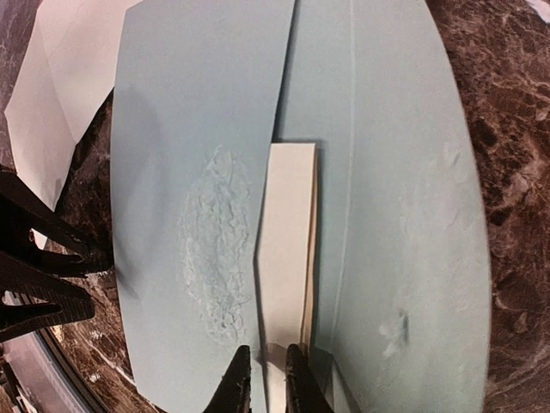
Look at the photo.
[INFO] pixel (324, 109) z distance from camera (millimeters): 82
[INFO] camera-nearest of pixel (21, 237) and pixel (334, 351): pixel (334, 351)
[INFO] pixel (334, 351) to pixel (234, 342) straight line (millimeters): 39
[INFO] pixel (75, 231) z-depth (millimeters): 128
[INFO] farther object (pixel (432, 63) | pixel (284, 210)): pixel (284, 210)
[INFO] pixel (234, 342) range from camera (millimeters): 105
